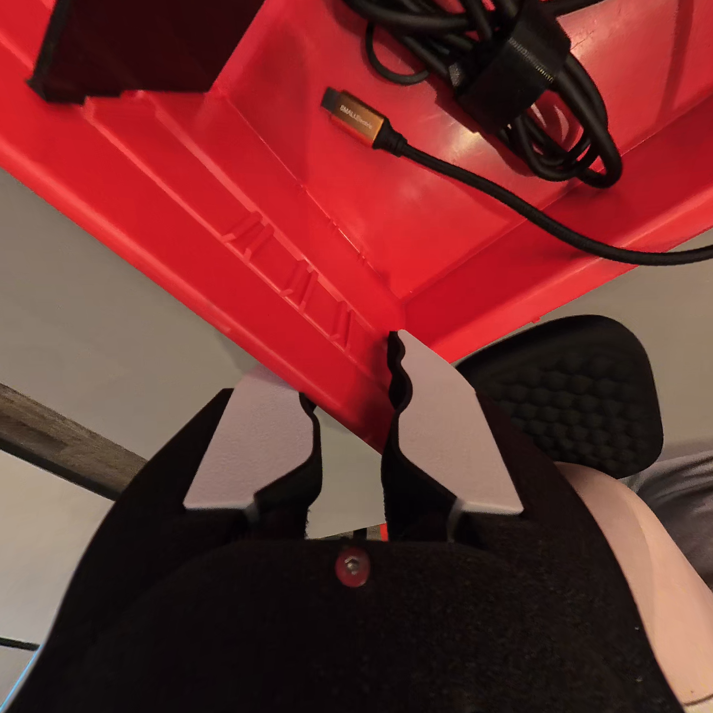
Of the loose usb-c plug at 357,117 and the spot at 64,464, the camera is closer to the loose usb-c plug at 357,117.
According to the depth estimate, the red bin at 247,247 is 0.10 metres from the camera.
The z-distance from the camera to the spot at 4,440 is 1.74 metres.
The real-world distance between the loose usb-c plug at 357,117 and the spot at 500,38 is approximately 0.05 metres.
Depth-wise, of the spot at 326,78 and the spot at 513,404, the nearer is the spot at 326,78.
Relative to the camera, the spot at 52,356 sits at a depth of 0.23 metres.
